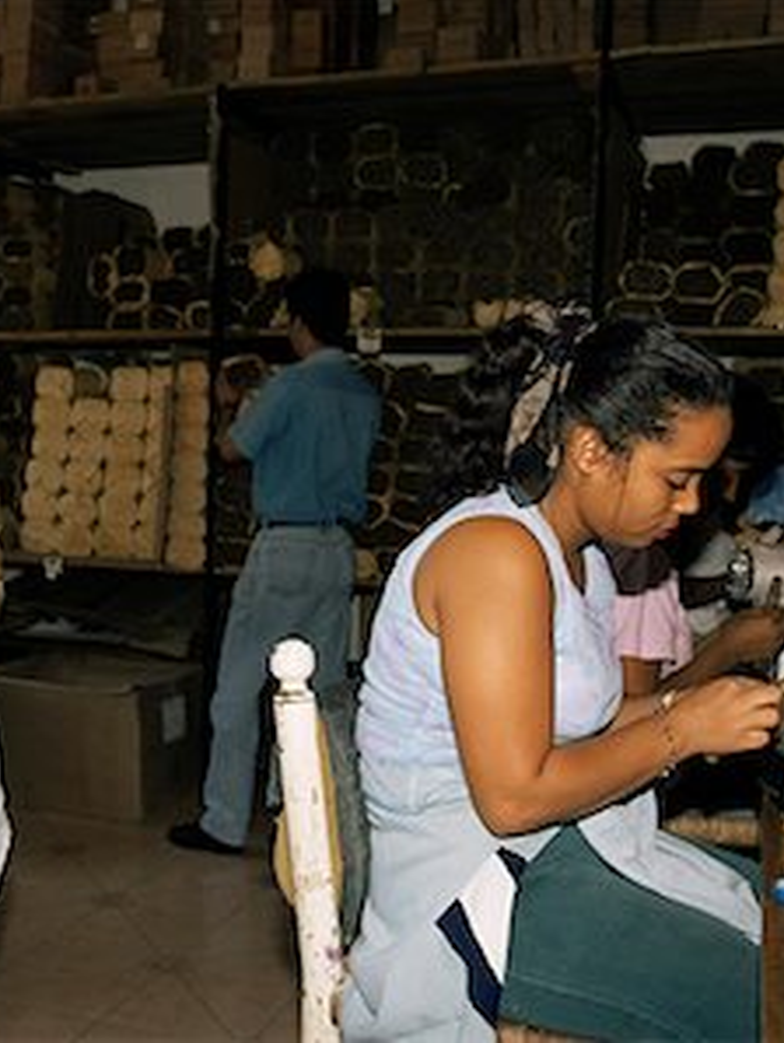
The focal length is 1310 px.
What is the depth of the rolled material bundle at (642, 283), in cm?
375.0
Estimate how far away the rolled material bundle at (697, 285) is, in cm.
371.3
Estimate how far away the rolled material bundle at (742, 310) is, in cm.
365.0
